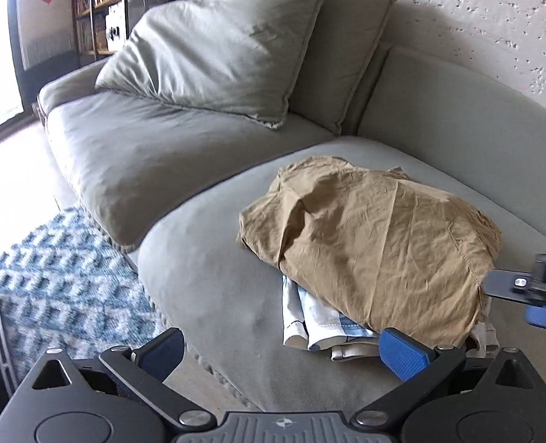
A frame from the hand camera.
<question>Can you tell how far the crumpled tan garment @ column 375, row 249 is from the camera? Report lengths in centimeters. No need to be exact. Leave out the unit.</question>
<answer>27</answer>
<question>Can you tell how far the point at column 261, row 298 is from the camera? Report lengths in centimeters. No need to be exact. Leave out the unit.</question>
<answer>32</answer>
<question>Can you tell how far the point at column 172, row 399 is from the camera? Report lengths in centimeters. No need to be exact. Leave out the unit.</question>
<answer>6</answer>
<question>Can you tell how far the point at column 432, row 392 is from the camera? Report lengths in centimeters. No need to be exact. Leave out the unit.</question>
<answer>6</answer>
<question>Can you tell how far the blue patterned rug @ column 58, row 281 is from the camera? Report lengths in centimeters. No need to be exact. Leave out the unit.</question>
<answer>81</answer>
